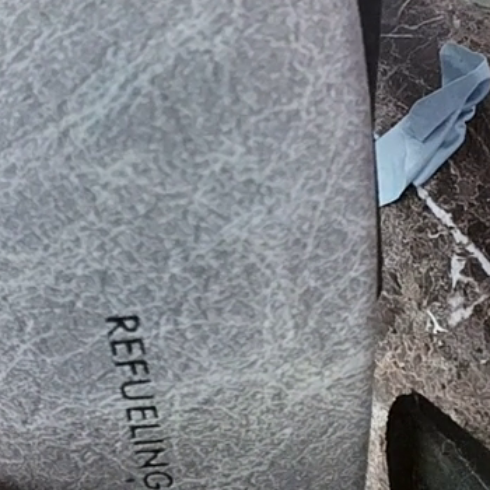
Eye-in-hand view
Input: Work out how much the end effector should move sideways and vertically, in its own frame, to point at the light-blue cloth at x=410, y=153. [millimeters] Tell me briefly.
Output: Move 135 millimeters to the right and 24 millimeters down.
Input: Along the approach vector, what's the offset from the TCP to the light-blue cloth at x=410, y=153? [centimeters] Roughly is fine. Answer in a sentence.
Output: Along the gripper's pointing direction, the light-blue cloth at x=410, y=153 lies ahead of the fingertips by 22 centimeters.
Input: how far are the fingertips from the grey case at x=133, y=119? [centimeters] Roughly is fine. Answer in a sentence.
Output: The distance separating the grey case at x=133, y=119 from the fingertips is 7 centimeters.
